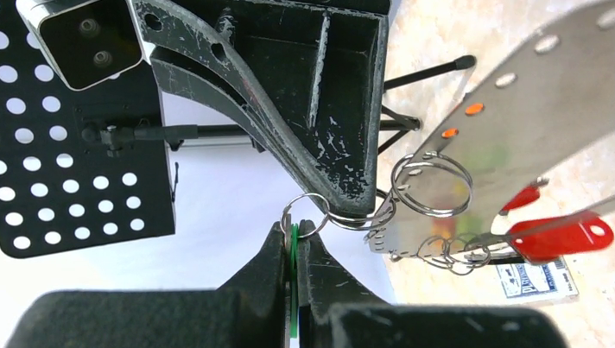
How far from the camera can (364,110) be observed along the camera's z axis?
0.139 meters

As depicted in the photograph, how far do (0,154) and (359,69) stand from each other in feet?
1.931

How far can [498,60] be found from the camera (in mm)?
490

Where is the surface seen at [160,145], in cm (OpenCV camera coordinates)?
(-23.7, -4.6, 59.2)

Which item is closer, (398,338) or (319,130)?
(398,338)

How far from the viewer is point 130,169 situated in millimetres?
590

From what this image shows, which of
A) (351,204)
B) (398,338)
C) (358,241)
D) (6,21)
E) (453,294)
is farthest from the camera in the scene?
(358,241)

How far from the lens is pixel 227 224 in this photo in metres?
0.866

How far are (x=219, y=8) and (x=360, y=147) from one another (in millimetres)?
77

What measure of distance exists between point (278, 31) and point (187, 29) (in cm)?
3.5

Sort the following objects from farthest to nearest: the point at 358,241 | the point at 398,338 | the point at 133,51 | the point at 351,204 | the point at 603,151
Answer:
1. the point at 358,241
2. the point at 603,151
3. the point at 133,51
4. the point at 351,204
5. the point at 398,338

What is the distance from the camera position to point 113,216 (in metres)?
0.609

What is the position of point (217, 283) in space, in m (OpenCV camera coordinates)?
(-0.193, 0.234, 0.785)

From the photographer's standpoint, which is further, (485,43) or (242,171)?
(242,171)

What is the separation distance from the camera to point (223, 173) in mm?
942

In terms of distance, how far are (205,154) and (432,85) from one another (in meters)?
0.589

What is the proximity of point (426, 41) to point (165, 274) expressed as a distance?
26.72 inches

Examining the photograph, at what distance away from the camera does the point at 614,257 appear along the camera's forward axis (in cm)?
36.3

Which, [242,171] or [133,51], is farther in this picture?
[242,171]

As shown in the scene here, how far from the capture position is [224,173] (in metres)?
0.942

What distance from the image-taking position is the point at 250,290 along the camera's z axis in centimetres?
7.9

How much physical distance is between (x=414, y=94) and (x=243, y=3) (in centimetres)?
59.1

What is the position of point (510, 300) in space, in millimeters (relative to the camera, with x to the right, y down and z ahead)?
(252, 157, 466)
